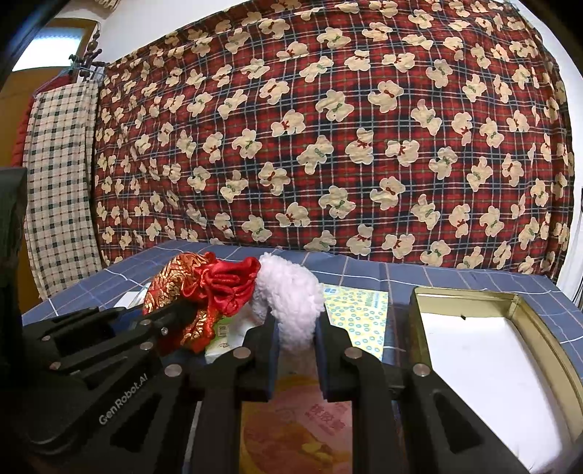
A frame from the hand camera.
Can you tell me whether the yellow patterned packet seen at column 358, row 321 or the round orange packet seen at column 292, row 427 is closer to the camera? The round orange packet.
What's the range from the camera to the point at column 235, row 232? Roughly 56.6cm.
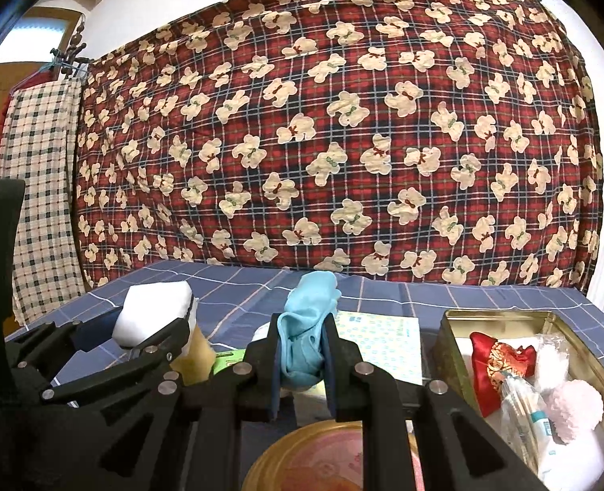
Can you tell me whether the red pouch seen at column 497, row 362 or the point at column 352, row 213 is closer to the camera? The red pouch seen at column 497, row 362.
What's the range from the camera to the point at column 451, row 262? Roughly 44.6cm.
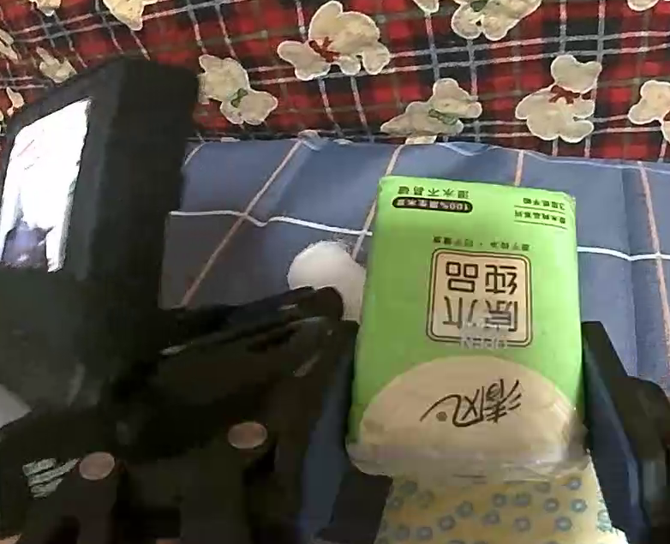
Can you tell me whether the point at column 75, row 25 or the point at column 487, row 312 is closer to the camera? The point at column 487, row 312.
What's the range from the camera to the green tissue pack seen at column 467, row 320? Roughly 10.3cm.
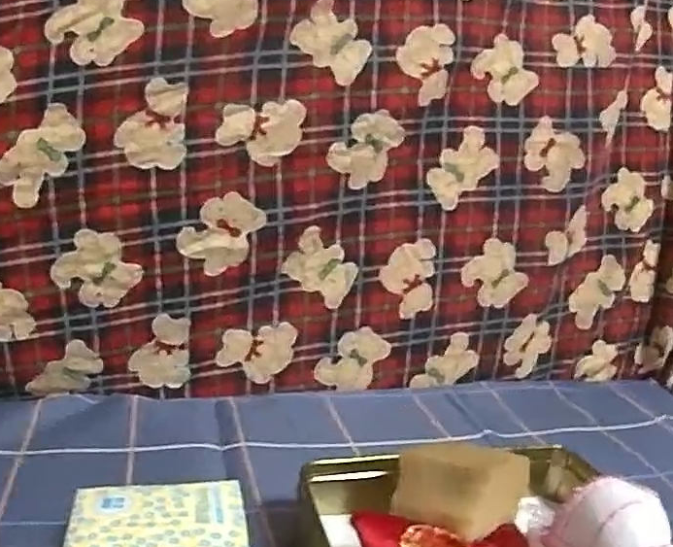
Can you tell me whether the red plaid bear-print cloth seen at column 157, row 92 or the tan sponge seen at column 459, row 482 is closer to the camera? The tan sponge.
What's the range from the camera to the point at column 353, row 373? Roughly 59.0cm.
